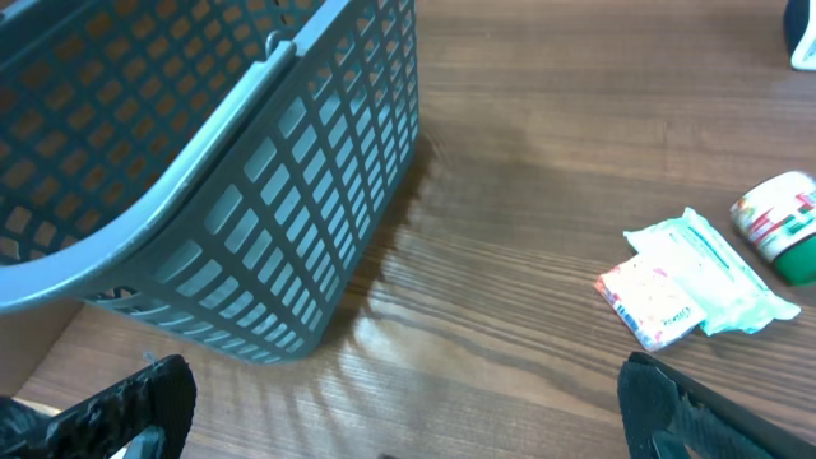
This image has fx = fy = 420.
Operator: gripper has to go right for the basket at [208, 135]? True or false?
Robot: false
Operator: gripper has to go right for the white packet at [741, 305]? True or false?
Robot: true
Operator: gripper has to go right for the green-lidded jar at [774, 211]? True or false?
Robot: true
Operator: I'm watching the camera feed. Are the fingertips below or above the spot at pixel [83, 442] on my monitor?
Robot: above
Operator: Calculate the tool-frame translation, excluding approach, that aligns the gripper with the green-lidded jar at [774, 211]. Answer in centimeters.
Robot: right: 32.1 cm, down: 7.0 cm
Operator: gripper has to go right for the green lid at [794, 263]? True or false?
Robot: true
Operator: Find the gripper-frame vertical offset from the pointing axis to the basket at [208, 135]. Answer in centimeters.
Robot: up: 3.0 cm
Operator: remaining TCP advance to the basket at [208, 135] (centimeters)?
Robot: 11.1 cm
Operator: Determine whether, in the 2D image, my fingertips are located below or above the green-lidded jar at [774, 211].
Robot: below
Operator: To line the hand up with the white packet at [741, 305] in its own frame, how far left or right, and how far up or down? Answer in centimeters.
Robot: right: 27.7 cm, down: 13.4 cm
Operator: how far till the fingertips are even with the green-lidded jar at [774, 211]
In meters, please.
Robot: 0.261 m
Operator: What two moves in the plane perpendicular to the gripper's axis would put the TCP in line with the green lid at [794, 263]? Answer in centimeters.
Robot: right: 32.9 cm, down: 10.6 cm
